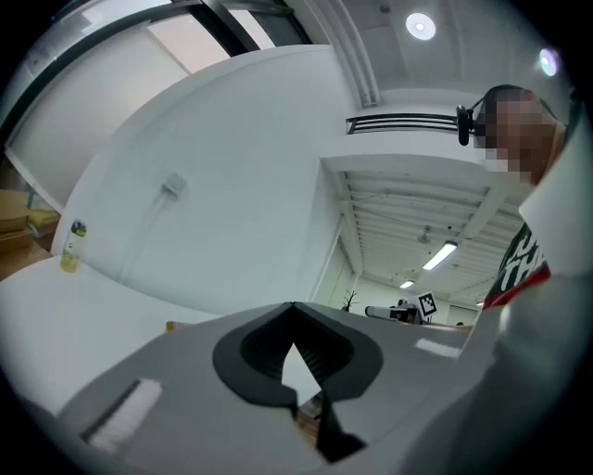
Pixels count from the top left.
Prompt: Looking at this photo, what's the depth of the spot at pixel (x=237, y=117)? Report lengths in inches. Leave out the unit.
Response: 25.4

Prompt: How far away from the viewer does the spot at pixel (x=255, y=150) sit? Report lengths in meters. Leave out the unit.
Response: 0.803

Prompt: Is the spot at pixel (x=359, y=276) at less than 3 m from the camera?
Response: no

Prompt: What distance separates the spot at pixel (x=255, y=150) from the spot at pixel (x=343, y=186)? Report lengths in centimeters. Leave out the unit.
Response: 141.5

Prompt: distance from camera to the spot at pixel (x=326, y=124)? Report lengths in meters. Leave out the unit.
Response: 1.439

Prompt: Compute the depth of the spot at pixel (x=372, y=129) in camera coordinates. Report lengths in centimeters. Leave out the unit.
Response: 168.8

